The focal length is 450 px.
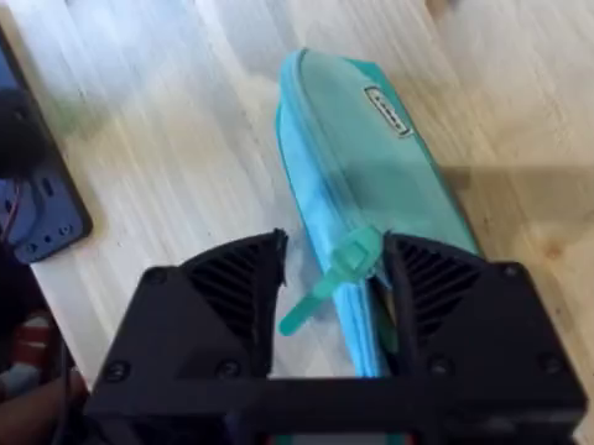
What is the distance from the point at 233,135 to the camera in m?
0.33

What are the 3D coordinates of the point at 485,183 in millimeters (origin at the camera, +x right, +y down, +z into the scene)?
(119, -25, 277)

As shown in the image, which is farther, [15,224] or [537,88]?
[15,224]

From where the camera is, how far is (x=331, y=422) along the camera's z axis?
0.10m

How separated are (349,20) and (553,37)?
126 millimetres

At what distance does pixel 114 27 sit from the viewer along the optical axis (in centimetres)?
34.5

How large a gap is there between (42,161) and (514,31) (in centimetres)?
35.0

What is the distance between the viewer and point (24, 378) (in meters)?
1.48

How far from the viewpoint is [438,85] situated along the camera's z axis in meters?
0.28

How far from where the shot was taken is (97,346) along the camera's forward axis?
38.0 cm

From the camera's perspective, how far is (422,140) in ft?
0.93

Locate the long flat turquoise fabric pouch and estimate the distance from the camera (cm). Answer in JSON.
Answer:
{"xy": [363, 173], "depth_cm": 22.4}

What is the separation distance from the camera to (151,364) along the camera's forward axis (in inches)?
4.75

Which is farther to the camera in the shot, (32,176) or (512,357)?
(32,176)

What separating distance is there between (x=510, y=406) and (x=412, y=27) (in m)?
0.25

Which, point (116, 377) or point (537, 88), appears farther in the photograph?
point (537, 88)

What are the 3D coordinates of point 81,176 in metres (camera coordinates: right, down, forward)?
(-0.168, -0.037, 0.368)

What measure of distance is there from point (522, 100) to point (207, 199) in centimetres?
22.3
